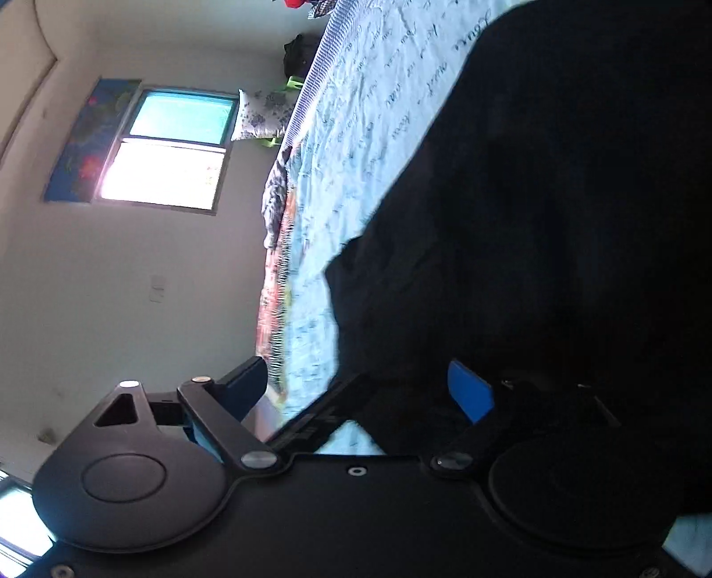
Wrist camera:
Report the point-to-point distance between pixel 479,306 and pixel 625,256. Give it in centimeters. 9 centimeters.
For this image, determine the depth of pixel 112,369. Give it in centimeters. 179 centimeters.
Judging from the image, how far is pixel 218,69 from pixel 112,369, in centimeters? 265 centimeters.
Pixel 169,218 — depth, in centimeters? 207 centimeters.
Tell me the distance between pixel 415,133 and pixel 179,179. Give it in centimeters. 244 centimeters.
